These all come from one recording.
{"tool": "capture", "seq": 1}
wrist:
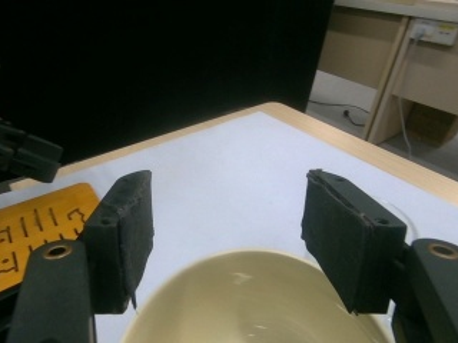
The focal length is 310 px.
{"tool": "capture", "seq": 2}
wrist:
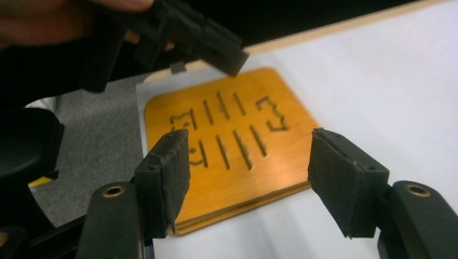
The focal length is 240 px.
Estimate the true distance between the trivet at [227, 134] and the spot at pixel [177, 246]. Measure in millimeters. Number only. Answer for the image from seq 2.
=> 94
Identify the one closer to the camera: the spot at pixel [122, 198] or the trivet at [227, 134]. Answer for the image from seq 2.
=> spot at pixel [122, 198]
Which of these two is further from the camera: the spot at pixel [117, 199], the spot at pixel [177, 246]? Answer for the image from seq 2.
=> spot at pixel [177, 246]
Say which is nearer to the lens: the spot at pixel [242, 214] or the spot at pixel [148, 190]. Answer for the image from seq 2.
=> spot at pixel [148, 190]
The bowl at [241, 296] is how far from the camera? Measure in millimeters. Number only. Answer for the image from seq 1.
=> 182
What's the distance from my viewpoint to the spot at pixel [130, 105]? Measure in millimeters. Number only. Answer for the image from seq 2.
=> 1223
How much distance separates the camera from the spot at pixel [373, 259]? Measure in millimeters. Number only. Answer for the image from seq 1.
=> 73
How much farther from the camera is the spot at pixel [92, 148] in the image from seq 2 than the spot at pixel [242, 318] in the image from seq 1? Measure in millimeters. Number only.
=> 857
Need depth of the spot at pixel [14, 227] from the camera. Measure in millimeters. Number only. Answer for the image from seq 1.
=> 315
